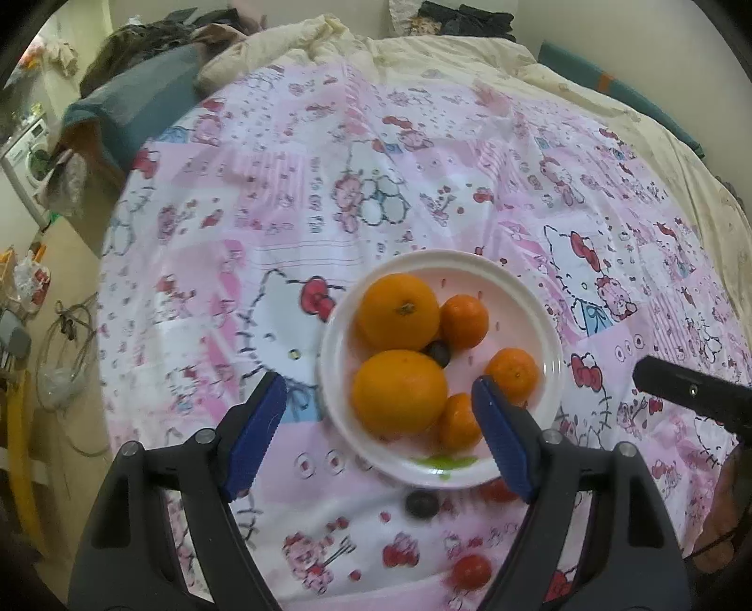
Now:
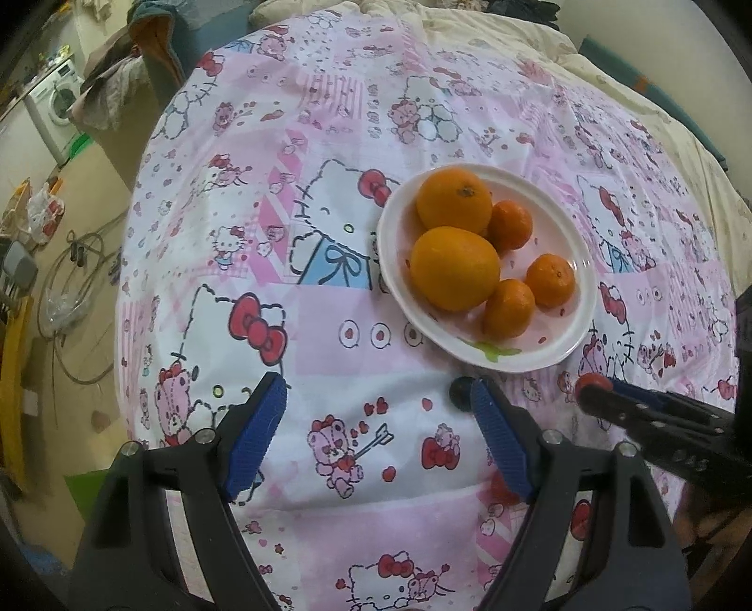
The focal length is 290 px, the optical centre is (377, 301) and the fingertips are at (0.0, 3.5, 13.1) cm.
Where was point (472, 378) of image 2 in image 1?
[428, 491]
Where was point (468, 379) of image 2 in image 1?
[422, 494]
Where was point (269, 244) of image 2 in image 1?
[220, 384]
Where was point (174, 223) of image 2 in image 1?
[138, 349]
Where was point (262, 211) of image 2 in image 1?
[209, 348]
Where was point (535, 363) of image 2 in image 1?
[493, 471]
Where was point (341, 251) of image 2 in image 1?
[288, 385]
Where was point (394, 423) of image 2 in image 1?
[356, 535]
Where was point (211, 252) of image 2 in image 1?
[171, 397]
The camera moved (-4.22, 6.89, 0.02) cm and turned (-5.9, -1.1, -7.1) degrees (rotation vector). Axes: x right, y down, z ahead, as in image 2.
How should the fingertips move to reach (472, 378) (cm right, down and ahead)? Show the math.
Match in image 1: (428, 491)
Lens distortion: too large to triangulate
Depth by eye ≈ 18.5 cm
Right of the camera ≈ 6.5 cm
Down from the camera ≈ 5.3 cm
Offset = (right, down, depth) - fingertips = (6.5, 5.3, 18.5) - (0.0, 3.5, 13.1) = (6.5, 1.8, 5.4) cm
If I closed now, would that point be between the fingertips? no
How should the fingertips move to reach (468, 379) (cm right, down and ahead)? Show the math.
Match in image 1: (422, 494)
Lens distortion: too large to triangulate
Depth by eye ≈ 18.4 cm
Right of the camera ≈ 6.1 cm
Down from the camera ≈ 5.3 cm
Offset = (right, down, depth) - fingertips = (6.1, 5.3, 18.4) - (0.0, 3.5, 13.1) = (6.1, 1.8, 5.3) cm
If I closed now, would that point be between the fingertips? no
